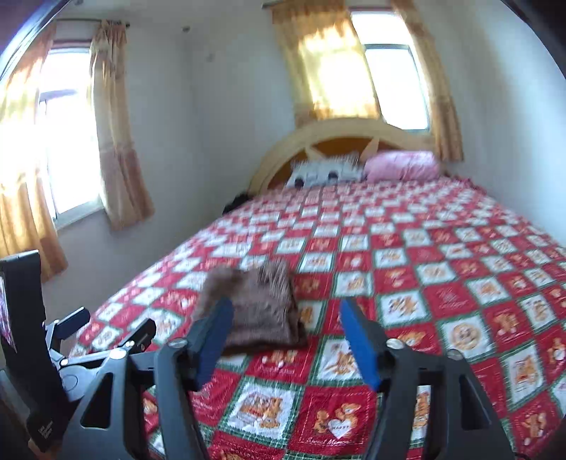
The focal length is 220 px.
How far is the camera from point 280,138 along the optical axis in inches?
73.65

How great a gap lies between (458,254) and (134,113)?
2.121 metres

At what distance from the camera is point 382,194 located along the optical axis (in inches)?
41.36

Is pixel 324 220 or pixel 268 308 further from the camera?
pixel 324 220

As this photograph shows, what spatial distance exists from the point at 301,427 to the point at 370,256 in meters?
0.422

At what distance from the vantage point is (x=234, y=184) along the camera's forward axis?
7.046 ft

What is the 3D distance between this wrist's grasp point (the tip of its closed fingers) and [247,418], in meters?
0.195

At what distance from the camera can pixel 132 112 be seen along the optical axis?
118.2 cm

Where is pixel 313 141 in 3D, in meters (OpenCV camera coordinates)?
(0.249, -0.896, 1.749)

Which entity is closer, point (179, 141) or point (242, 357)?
point (242, 357)

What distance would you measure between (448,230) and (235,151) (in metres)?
1.998

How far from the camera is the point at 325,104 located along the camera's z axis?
63.50 inches

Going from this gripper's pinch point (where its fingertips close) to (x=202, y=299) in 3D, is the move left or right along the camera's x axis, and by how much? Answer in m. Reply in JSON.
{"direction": "left", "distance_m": 0.159}

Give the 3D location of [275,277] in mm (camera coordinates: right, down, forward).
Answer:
(-20, 71, 447)

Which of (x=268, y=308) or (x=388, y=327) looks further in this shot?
(x=268, y=308)

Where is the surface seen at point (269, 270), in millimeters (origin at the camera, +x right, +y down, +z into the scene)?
(-35, 58, 475)

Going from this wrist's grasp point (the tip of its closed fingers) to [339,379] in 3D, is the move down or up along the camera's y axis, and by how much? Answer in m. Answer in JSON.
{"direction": "down", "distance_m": 0.137}

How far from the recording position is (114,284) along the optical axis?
110.3cm

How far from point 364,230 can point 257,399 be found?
0.573 meters

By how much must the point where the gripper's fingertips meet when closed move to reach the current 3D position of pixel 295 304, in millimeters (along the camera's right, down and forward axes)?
(16, 73, 251)

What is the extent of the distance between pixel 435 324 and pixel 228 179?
2.206 m

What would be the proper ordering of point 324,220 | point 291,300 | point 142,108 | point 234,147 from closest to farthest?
point 291,300
point 324,220
point 142,108
point 234,147

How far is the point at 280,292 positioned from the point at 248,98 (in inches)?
81.15

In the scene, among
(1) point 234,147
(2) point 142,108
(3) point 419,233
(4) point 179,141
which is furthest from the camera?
(1) point 234,147

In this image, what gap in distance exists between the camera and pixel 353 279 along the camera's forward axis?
0.440 metres

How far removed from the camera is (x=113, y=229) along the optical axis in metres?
1.119

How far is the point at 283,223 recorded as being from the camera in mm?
905
